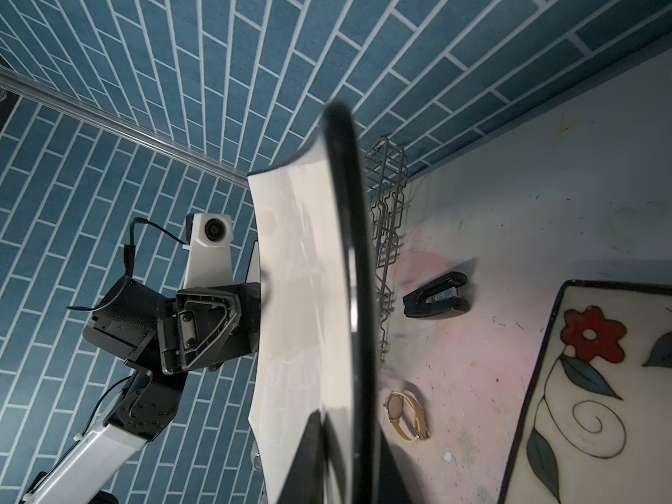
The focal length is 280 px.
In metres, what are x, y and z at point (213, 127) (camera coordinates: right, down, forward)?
(-0.272, -0.259, 0.643)

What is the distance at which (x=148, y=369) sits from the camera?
11.74 inches

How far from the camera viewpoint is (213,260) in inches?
10.63

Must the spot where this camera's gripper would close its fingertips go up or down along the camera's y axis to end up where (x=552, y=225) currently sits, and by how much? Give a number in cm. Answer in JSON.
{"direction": "up", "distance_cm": 8.0}

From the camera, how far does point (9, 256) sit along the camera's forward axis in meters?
0.626

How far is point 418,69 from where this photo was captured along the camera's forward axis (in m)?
0.379

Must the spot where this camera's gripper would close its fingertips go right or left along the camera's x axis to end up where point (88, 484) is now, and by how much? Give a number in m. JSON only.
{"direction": "left", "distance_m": 0.288}

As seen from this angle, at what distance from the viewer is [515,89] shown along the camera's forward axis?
0.373 meters

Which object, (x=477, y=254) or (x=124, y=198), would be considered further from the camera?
(x=124, y=198)

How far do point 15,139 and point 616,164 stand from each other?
1.069 metres

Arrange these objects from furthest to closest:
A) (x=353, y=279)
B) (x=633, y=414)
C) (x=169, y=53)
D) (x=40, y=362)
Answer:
(x=40, y=362)
(x=169, y=53)
(x=633, y=414)
(x=353, y=279)

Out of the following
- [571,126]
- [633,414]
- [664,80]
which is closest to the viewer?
[633,414]

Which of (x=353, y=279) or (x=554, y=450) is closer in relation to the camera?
(x=353, y=279)

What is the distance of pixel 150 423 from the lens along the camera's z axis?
0.311m

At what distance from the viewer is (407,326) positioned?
45.1 centimetres

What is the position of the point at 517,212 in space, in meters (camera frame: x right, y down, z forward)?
(0.218, -0.044, 0.341)

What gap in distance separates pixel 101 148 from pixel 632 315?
3.221ft

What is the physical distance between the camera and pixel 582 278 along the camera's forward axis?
260 millimetres

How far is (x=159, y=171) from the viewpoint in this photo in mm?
755

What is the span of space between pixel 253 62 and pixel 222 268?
0.329m

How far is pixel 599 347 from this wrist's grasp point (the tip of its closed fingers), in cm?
23.4

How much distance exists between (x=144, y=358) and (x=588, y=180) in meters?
0.483

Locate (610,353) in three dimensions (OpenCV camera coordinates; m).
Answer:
(0.203, 0.070, 0.207)

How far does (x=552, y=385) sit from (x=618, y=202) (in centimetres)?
16.4

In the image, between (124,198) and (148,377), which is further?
(124,198)

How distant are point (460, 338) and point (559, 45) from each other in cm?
32.7

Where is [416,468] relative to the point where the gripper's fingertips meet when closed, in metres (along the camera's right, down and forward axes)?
(0.102, 0.205, 0.261)
